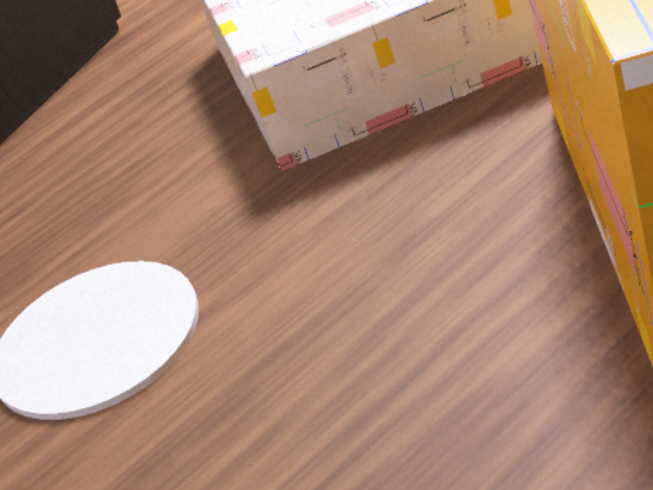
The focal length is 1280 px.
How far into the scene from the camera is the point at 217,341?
1.849 ft

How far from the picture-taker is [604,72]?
380mm

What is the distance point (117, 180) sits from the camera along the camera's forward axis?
69.7 cm

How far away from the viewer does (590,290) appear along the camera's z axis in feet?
1.70

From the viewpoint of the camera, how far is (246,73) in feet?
2.04

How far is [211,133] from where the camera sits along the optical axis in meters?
0.71

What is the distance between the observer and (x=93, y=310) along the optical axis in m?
0.60

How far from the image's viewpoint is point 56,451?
538 millimetres

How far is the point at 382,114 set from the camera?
2.145 ft
